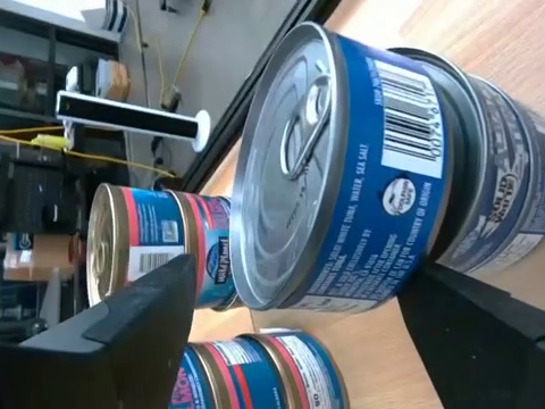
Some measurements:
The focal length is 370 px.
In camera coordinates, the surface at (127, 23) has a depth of 186.6 in.
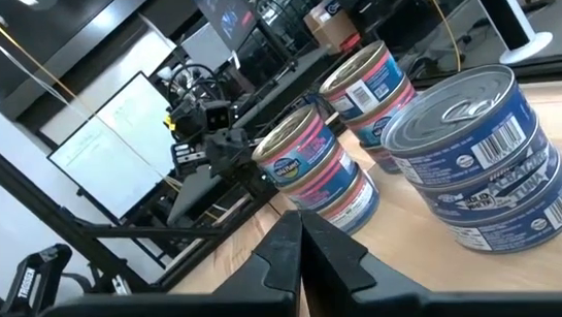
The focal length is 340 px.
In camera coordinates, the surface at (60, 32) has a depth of 122.9 in.
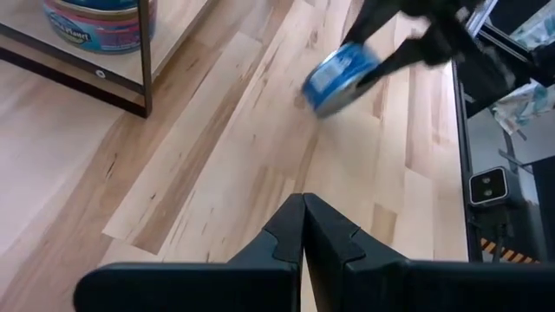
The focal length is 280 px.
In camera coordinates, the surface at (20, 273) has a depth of 7.1 in.
